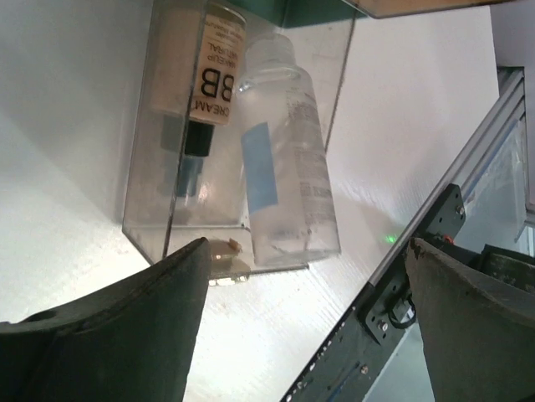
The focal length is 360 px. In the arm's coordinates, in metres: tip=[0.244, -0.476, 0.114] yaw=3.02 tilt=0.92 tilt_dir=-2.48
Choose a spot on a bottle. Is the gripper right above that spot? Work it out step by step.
Bottle: at (288, 193)
Where the gripper would land: (268, 228)
Error right in the image ≈ 0.010 m
Error up in the image ≈ 0.015 m
Image right, in the arm's axes = (cos(yaw), sin(yaw)) = (cos(3.02), sin(3.02)) = (-0.993, 0.121)
Image up, in the arm's axes = (-sin(yaw), cos(yaw)) = (-0.121, -0.993)
Move = error right · image right + error up · image up = 0.010 · (-0.993, 0.121) + 0.015 · (-0.121, -0.993) = (-0.012, -0.014) m
New position = tip + move = (0.244, -0.476) + (-0.012, -0.014) = (0.232, -0.490) m
Distance to move = √((-0.012)² + (-0.014)²) = 0.018 m
Lined up (within 0.02 m)? 0.018 < 0.02, so yes
